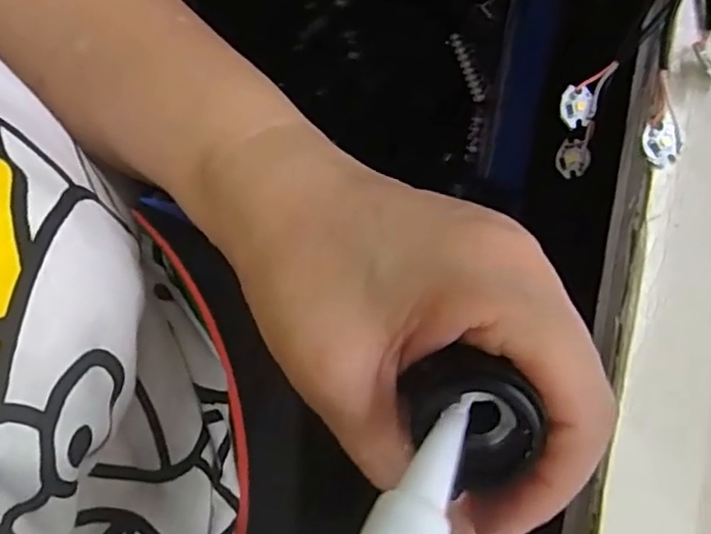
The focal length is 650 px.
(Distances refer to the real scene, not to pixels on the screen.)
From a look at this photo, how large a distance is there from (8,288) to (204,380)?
10.6 centimetres

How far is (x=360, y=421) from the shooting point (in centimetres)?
15.0

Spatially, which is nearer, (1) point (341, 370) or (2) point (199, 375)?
(1) point (341, 370)

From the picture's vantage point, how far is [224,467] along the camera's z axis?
243 millimetres

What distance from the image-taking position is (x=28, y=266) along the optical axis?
6.09 inches

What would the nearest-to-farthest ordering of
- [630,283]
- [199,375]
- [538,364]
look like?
[538,364] → [630,283] → [199,375]

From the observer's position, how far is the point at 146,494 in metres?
0.217

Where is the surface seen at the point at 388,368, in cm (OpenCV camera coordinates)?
(0.8, 2.4, 15.3)

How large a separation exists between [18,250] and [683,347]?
0.634 feet

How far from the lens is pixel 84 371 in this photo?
0.542ft

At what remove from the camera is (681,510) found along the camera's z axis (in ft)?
0.637

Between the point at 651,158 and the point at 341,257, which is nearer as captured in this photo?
the point at 341,257

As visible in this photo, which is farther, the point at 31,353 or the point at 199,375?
the point at 199,375

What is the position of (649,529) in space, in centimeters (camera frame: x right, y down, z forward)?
(8.4, 7.5, 19.0)

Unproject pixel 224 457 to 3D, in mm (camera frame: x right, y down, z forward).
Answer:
(-49, 71, 244)

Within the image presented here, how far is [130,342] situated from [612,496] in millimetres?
147

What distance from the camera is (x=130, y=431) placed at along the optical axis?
0.220 meters

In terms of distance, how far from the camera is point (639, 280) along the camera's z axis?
0.670 ft

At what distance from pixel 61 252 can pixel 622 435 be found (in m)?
0.167

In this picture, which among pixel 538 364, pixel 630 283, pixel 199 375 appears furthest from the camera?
pixel 199 375

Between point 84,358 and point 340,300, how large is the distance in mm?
69

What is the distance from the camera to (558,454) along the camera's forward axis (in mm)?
142

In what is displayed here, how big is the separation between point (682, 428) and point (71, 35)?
0.230 metres
